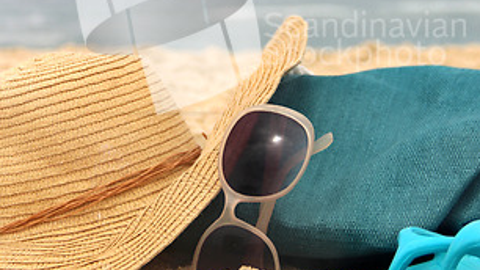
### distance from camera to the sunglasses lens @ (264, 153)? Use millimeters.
739

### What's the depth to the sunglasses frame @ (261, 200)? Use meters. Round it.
0.73

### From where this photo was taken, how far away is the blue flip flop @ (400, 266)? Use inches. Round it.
26

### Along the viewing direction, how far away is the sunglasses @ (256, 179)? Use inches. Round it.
29

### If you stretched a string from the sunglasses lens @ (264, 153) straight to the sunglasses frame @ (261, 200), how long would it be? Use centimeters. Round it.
3

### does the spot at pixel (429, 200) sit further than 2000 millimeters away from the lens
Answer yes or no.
no

